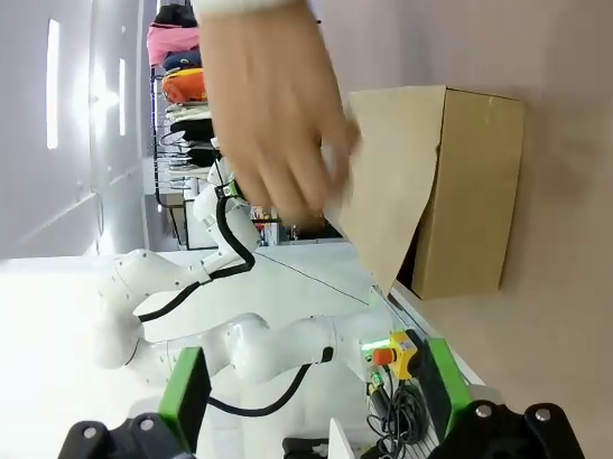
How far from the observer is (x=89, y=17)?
3416 mm

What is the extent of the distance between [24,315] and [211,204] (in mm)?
1744

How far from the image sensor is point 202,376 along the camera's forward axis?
0.13m

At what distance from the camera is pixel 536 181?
30.2 centimetres

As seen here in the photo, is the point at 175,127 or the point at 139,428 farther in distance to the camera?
the point at 175,127

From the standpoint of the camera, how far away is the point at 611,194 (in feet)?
0.73

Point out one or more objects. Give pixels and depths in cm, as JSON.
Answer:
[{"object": "box", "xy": [443, 188], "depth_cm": 31.2}]

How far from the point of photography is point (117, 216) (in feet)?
15.80

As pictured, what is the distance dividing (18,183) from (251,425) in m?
2.26

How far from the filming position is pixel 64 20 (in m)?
2.81

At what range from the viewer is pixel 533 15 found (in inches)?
10.62

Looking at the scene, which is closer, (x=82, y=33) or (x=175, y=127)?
(x=175, y=127)

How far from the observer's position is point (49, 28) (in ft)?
8.37

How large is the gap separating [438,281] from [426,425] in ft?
1.98

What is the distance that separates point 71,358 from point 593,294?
2339 millimetres

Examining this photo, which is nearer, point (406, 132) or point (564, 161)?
point (564, 161)

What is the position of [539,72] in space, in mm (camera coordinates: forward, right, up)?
(279, 192, 131)

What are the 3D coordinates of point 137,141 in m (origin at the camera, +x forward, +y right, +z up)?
(5.986, -2.695, 1.407)
